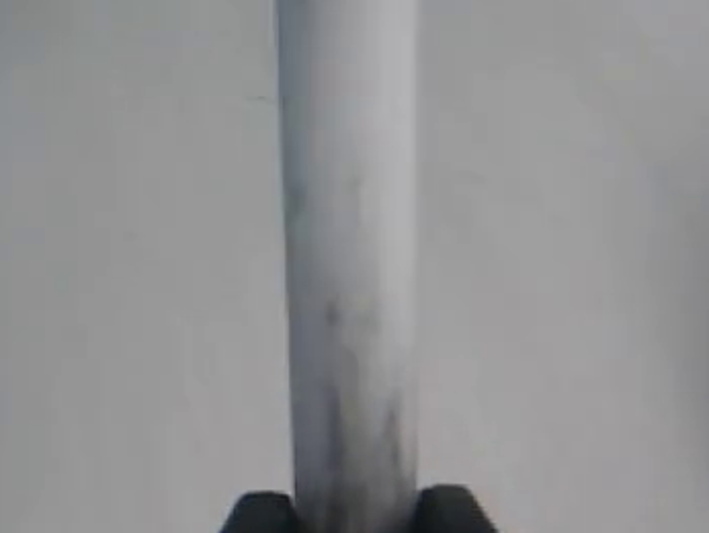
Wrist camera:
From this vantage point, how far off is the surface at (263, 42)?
21.8 inches.
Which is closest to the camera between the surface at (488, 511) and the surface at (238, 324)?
The surface at (488, 511).
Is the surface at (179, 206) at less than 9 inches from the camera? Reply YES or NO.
NO.
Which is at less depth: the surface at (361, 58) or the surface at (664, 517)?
The surface at (361, 58).
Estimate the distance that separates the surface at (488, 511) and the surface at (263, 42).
11.9 inches.
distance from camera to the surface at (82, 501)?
16.1 inches.
